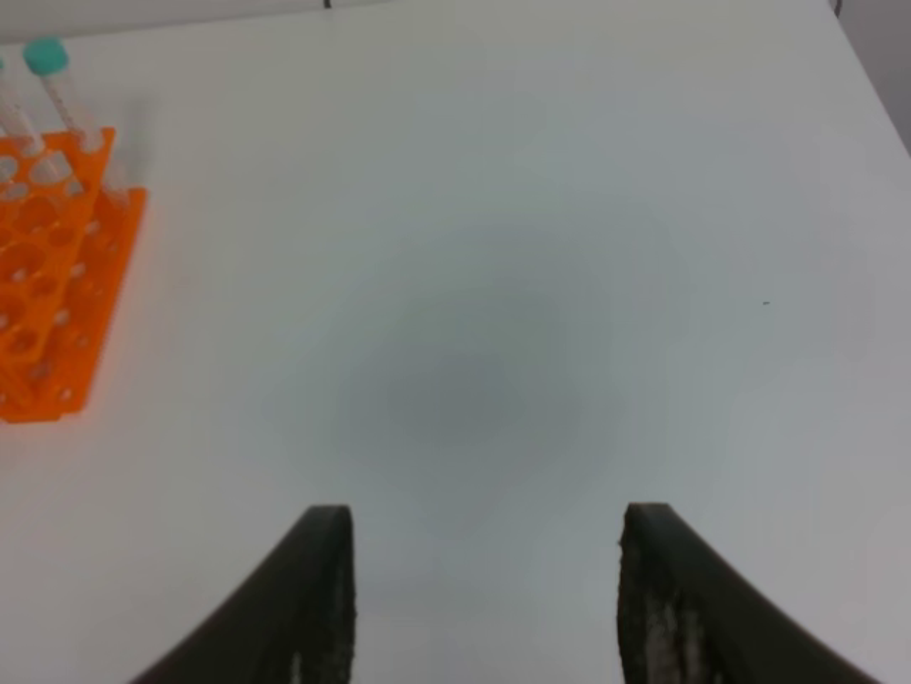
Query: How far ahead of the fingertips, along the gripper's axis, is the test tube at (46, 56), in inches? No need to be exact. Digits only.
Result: 15
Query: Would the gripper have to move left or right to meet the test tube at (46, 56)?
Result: left
